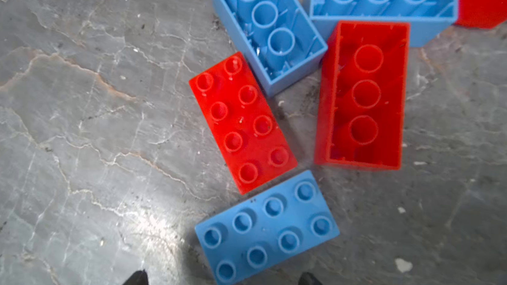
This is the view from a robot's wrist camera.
Looking at the blue lego at (x=423, y=4), you'd find the gripper off to the left in this shot.
In the image, the studs-up red brick at (x=259, y=157) is, relative to the blue lego at (x=423, y=4), on the left.
Relative to the blue lego at (x=423, y=4), the studs-up blue brick at (x=281, y=222) is on the left in the image.
The studs-up red brick at (x=259, y=157) is the target; the vertical direction the blue lego at (x=423, y=4) needs to travel in the image is down.
Vertical direction of the studs-up blue brick at (x=281, y=222) from the studs-up red brick at (x=259, y=157) in the frame: down
